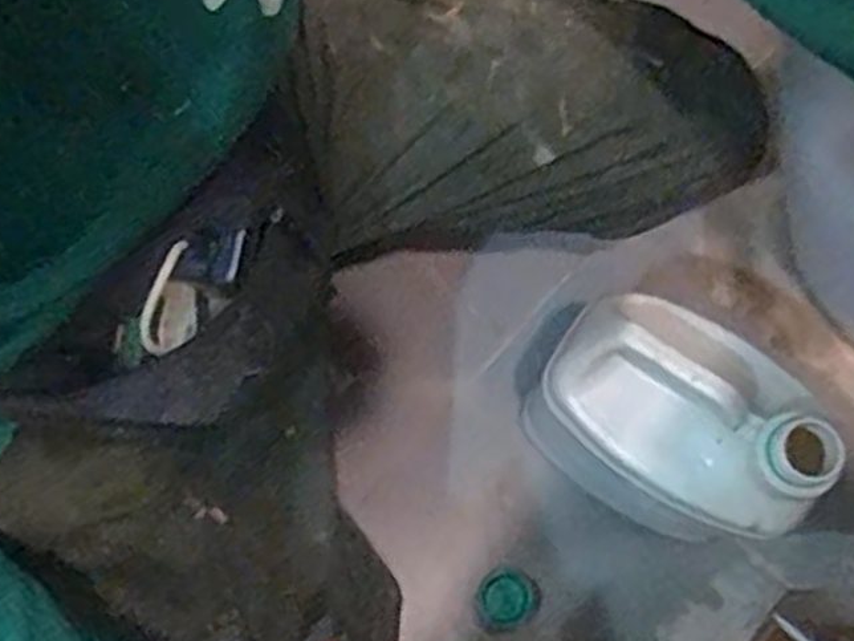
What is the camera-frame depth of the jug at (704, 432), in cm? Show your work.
Edge pixels: (555, 347), (812, 511)
Physical span across the view ≈ 20.8 cm
Span in pixels = √((812 − 555)² + (511 − 347)²) = 305 px
Focal length ≈ 970 px
Depth = focal length × physical span ÷ span in pixels = 970 × 20.8 ÷ 305 = 66.2 cm
